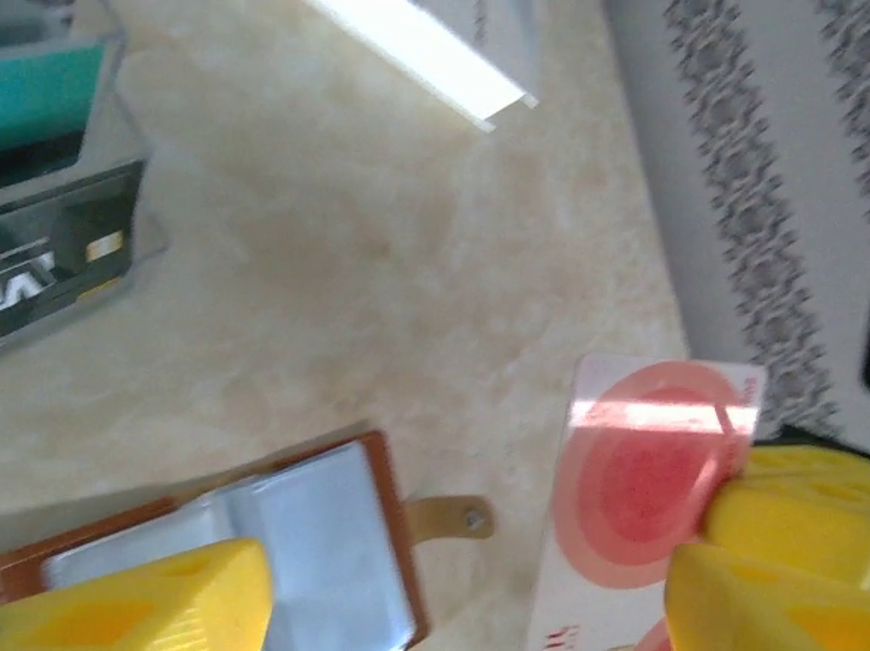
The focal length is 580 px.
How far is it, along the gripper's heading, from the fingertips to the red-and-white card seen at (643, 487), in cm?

3.3 cm.

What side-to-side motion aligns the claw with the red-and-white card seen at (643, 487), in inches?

From here, 1.5 in to the right.

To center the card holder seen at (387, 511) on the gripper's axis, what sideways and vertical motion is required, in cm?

The gripper should go 3.7 cm to the left and 11.2 cm down.

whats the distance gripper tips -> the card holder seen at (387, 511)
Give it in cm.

18.6 cm from the fingertips.

